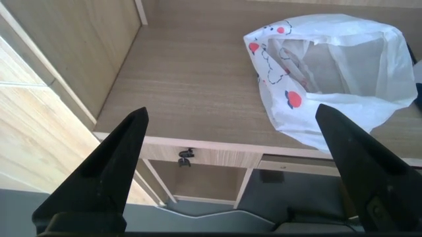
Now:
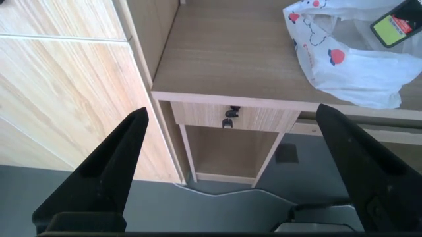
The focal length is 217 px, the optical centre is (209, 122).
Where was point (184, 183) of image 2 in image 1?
[163, 205]
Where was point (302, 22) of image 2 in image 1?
[261, 55]
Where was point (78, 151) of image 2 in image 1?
[41, 178]
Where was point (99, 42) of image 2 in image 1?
[17, 86]
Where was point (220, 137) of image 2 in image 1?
hidden
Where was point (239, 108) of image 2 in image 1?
[194, 149]
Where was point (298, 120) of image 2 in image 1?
[264, 158]
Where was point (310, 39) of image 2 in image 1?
[268, 76]
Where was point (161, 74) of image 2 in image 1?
[108, 111]
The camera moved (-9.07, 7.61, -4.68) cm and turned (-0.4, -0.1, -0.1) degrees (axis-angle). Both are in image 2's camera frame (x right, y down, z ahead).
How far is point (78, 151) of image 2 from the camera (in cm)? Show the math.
In image 1: (41, 178)
Lens distortion: small
Without the rotation = (41, 178) rotated by (0.4, 0.1, 0.1) degrees = (42, 176)
Shift in x = 42 - 78 = -36 px
Pixels from centre = 42 - 209 = -167 px
Depth = (focal length * move right - pixels from centre * move ahead) / shift = (217 * (-9.07) - (-167) * (-4.68)) / (-36) = (-1968.19 - 781.56) / (-36) = -2749.75 / (-36) = 76.4 cm
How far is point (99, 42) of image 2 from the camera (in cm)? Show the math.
In image 1: (17, 86)
Lens distortion: small
Without the rotation = (17, 86) rotated by (0.4, 0.1, 0.1) degrees = (18, 84)
Shift in x = 18 - 99 = -81 px
Pixels from centre = 18 - 209 = -191 px
Depth = (focal length * move right - pixels from centre * move ahead) / shift = (217 * (-9.07) - (-191) * (-4.68)) / (-81) = (-1968.19 - 893.88) / (-81) = -2862.07 / (-81) = 35.3 cm
